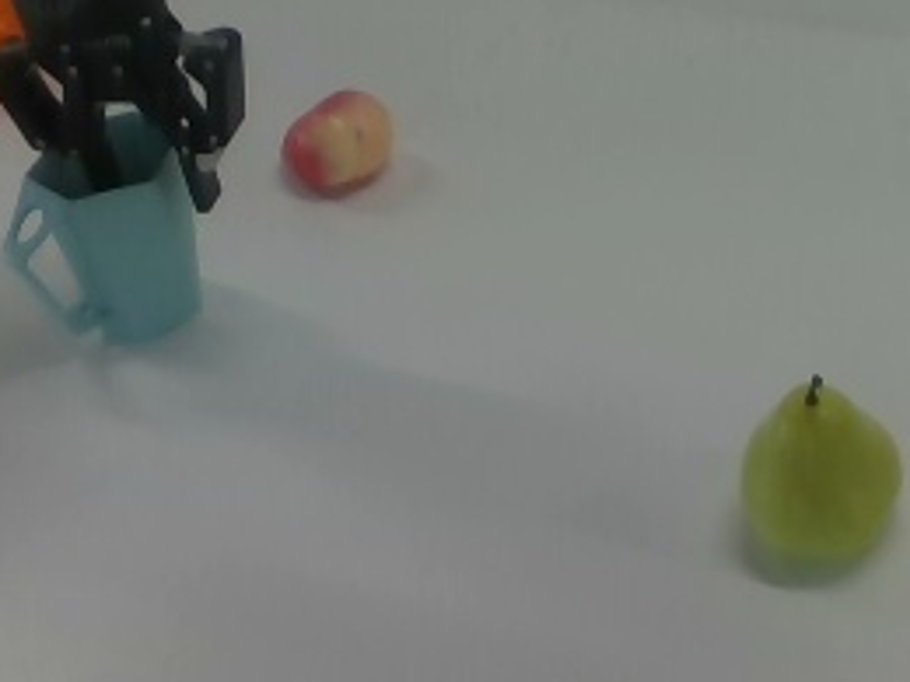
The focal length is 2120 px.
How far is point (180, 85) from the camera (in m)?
1.105
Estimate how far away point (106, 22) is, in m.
1.043
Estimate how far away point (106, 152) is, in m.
1.138
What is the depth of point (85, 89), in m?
1.092
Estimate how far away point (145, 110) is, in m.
1.086
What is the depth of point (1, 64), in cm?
110.0
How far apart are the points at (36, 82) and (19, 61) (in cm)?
2.0
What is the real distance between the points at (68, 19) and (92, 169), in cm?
11.8
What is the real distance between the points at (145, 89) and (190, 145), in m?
0.041
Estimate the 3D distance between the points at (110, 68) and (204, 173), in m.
0.081
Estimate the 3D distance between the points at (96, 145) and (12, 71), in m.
0.060
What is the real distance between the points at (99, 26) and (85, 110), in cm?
7.4
